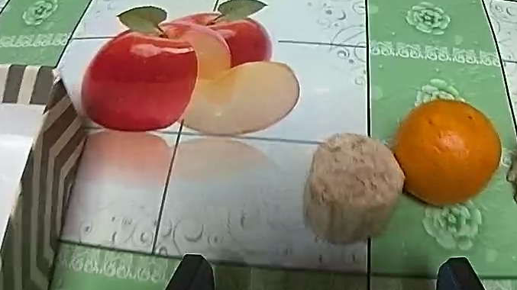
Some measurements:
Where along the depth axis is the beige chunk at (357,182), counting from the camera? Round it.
14 cm
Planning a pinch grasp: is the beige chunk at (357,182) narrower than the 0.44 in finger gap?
no
